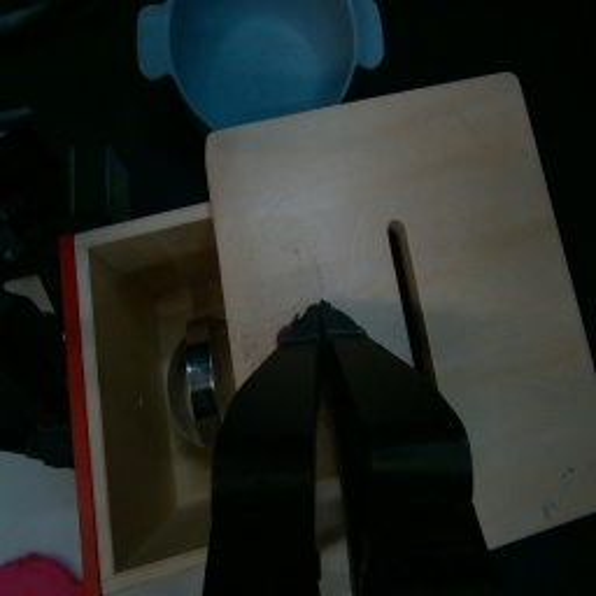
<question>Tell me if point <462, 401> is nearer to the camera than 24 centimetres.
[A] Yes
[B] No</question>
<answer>[A]</answer>
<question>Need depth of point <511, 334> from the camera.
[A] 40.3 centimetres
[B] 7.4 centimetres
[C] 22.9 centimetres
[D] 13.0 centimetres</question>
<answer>[D]</answer>
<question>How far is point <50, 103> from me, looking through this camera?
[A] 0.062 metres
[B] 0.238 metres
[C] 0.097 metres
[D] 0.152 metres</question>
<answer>[B]</answer>
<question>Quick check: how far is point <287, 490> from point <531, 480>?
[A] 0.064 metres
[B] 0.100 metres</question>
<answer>[B]</answer>
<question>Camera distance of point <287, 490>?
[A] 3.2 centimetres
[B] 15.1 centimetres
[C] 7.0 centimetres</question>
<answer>[C]</answer>
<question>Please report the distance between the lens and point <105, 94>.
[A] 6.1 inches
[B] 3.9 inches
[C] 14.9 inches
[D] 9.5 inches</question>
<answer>[D]</answer>
